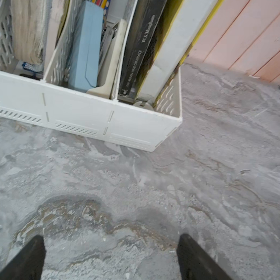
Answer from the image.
What's the camera's distance to point (57, 153)?
(1) 121 mm
(2) 59 mm
(3) 29 mm
(4) 248 mm
Answer:
(4) 248 mm
What depth does the camera see point (119, 110) at?
(1) 400 mm
(2) 214 mm
Answer:
(2) 214 mm
Estimate the depth separation of point (3, 109) relative to point (32, 250).
(1) 616 mm
(2) 151 mm
(3) 305 mm
(4) 1244 mm
Answer:
(2) 151 mm
Point (266, 143) — depth?
(1) 405 mm
(2) 211 mm
Answer:
(1) 405 mm
depth check: point (196, 247) beyond point (233, 132)?
(1) Yes
(2) No
Answer:
(2) No
For the log: distance between point (196, 247) and point (3, 109)?
(1) 386 mm
(2) 269 mm
Answer:
(2) 269 mm
Between point (119, 110) and point (233, 132), what's the distance?
(1) 676 mm
(2) 266 mm
(3) 424 mm
(4) 167 mm
Answer:
(2) 266 mm
